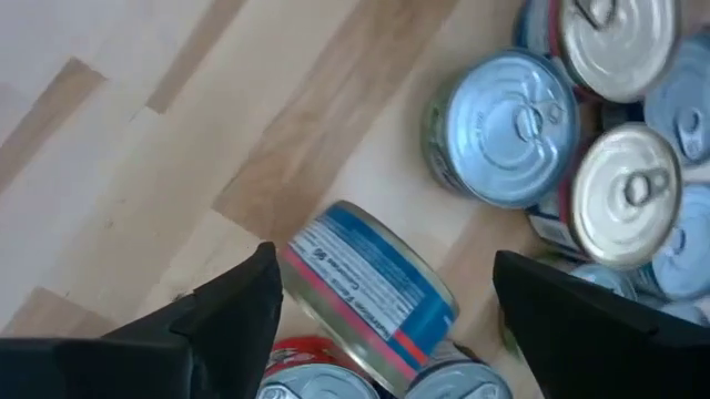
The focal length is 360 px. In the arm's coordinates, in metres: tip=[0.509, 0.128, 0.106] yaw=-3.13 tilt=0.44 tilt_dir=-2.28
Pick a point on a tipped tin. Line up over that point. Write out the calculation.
Tipped tin: at (372, 289)
Spot straight below the gripper: (366, 248)
Offset right in the image ≈ 0.001 m
Offset up in the image ≈ -0.014 m
Image right, in the arm's axes = (cos(yaw), sin(yaw)) = (cos(-3.13), sin(-3.13)) = (-1.000, -0.012)
Image up, in the arm's axes = (-sin(yaw), cos(yaw)) = (0.012, -1.000)
Move = offset right × image right + offset up × image up = 0.001 × (-1.000, -0.012) + (-0.014) × (0.012, -1.000) = (-0.001, 0.014) m
New position = tip + move = (0.509, 0.128) + (-0.001, 0.014) = (0.508, 0.142) m
Length of the move = √((-0.001)² + 0.014²) = 0.014 m
Lined up before the move (within 0.02 m)? 0.014 < 0.02, so yes
